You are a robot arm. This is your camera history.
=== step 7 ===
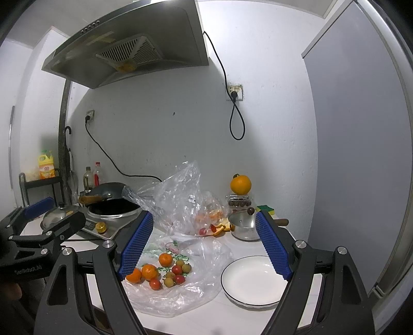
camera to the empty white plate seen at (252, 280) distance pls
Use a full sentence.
The empty white plate seen at (252, 280) appears at a camera distance of 305 mm.
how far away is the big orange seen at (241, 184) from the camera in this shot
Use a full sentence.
The big orange seen at (241, 184) has a depth from the camera of 685 mm.
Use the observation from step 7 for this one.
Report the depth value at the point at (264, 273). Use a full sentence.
The estimated depth of the point at (264, 273) from the camera is 323 mm.
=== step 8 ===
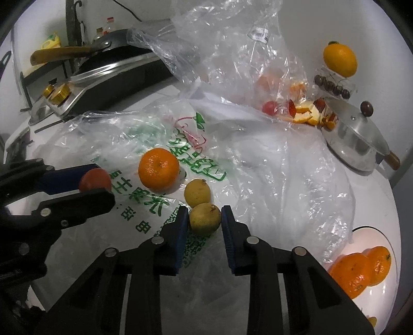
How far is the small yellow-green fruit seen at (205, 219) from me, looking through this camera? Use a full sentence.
The distance from the camera to the small yellow-green fruit seen at (205, 219) is 108 mm.
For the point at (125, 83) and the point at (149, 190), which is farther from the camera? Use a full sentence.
Comparing the point at (149, 190) and the point at (125, 83), the more distant object is the point at (125, 83).
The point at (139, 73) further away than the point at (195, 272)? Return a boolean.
true
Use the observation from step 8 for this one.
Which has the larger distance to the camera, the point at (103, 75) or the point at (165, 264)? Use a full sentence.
Comparing how far the point at (103, 75) and the point at (165, 264) are from the camera, the farther is the point at (103, 75).
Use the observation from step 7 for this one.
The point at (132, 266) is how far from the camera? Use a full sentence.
The distance from the camera to the point at (132, 266) is 74 mm.
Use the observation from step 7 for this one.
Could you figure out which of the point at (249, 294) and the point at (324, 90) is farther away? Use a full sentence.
Of the point at (249, 294) and the point at (324, 90), the more remote from the camera is the point at (324, 90).
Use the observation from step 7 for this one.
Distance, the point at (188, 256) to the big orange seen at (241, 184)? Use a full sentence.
A straight line from the point at (188, 256) to the big orange seen at (241, 184) would be 387 mm long.
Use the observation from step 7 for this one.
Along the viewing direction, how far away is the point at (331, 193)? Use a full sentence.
Measured from the camera, the point at (331, 193) is 468 mm away.
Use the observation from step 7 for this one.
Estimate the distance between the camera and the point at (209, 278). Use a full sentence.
The camera sees the point at (209, 278) at a depth of 304 mm.
